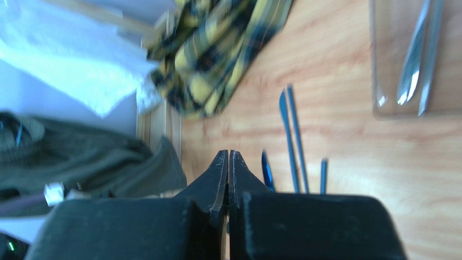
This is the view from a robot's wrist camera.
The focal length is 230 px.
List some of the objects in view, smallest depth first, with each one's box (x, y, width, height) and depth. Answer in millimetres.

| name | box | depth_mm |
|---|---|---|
| silver metal utensil | [418, 0, 27, 117] | 256 |
| silver metal utensil | [397, 0, 33, 105] | 272 |
| clear plastic tray | [370, 0, 92, 118] | 291 |
| blue chopstick | [320, 158, 7, 37] | 342 |
| plaid cloth | [148, 0, 144, 118] | 479 |
| white plastic bag | [0, 0, 161, 117] | 481 |
| dark green bag | [0, 112, 187, 105] | 509 |
| clear plastic tray | [136, 101, 46, 60] | 660 |

